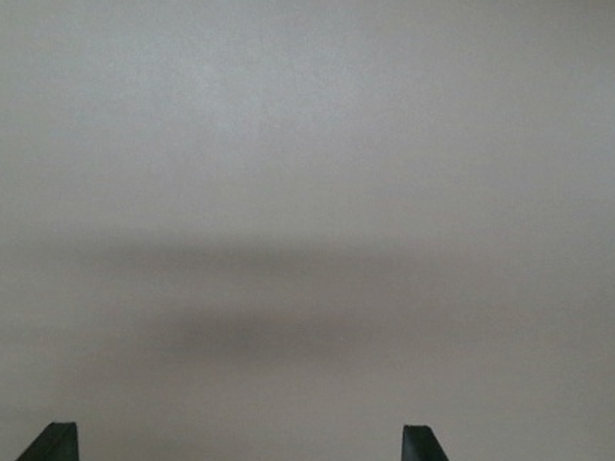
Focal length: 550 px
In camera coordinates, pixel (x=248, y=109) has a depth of 20.7 inches.
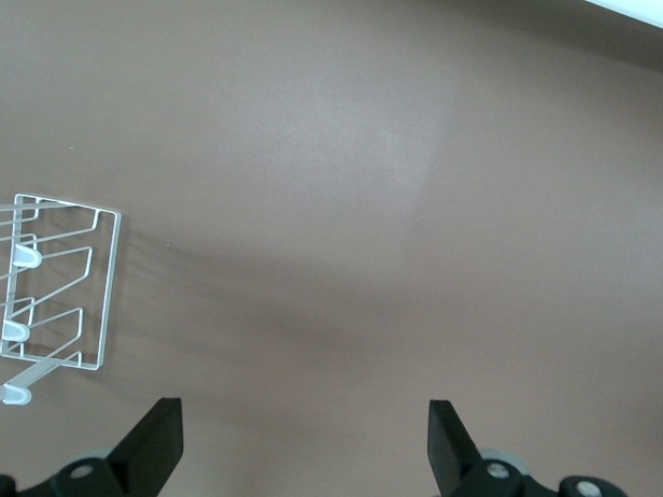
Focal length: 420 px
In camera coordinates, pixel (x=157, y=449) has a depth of 5.1 inches.
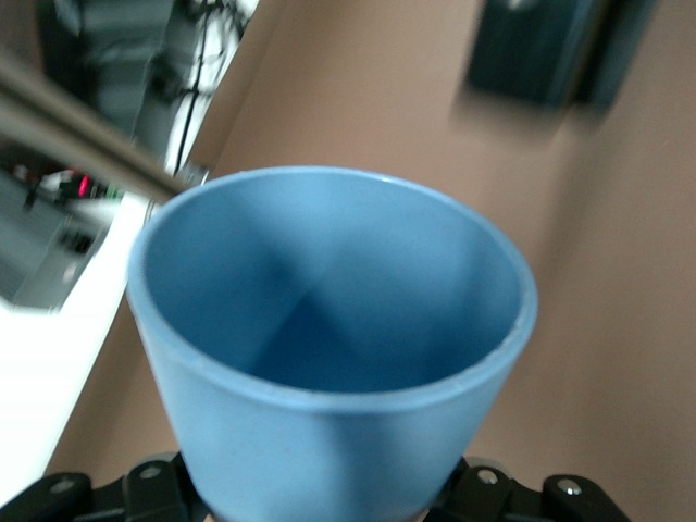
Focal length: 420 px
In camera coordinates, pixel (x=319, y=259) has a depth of 5.0 inches.
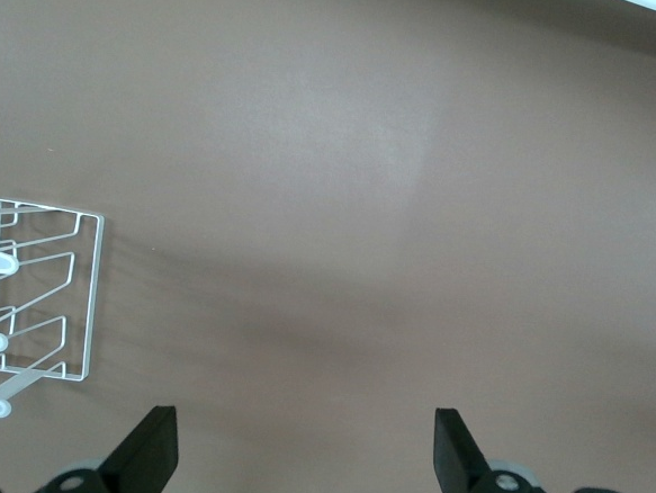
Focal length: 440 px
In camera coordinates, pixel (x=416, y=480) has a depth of 25.1 inches.
